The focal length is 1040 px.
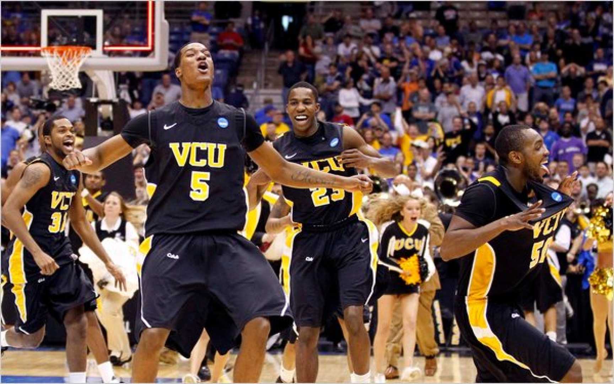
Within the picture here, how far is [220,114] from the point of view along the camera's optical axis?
229 inches

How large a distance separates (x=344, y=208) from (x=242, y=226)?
2.05m

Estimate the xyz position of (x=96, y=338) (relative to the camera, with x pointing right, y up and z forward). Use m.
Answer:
(-1.72, -1.20, 8.50)

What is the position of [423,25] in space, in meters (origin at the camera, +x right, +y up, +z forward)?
(2.59, 3.70, 23.12)

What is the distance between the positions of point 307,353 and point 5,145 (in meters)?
11.9

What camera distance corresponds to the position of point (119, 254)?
11.2m

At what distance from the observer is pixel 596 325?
11.1 metres

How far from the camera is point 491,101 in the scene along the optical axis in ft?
62.7

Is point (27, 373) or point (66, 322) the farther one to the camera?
point (27, 373)

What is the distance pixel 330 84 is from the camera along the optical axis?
20297 mm

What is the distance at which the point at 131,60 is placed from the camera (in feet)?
40.4

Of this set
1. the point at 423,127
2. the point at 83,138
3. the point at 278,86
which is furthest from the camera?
the point at 278,86

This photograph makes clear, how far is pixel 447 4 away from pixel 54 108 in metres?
9.30

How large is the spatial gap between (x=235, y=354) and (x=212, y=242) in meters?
7.06

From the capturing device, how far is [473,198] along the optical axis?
5867 mm

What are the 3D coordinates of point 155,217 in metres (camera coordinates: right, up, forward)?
(-0.85, -0.14, 5.81)

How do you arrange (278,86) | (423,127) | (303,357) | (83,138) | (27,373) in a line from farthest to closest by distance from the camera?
1. (278,86)
2. (423,127)
3. (83,138)
4. (27,373)
5. (303,357)

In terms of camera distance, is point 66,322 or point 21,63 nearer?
point 66,322

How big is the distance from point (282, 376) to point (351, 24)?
15079mm

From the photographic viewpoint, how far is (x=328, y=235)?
7.74 meters

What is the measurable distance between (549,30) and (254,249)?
16.9 meters

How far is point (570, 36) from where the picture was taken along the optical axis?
21.0 meters
